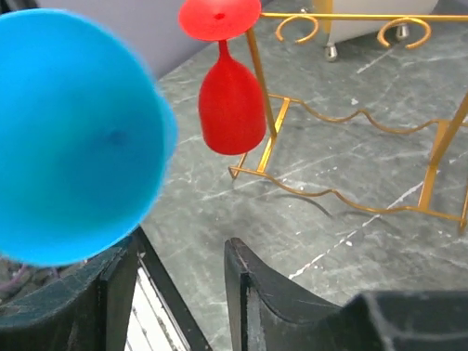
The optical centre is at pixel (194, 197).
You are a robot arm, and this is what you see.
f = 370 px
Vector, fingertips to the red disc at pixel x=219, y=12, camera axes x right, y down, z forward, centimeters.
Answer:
(2.6, -18.7, 18.3)
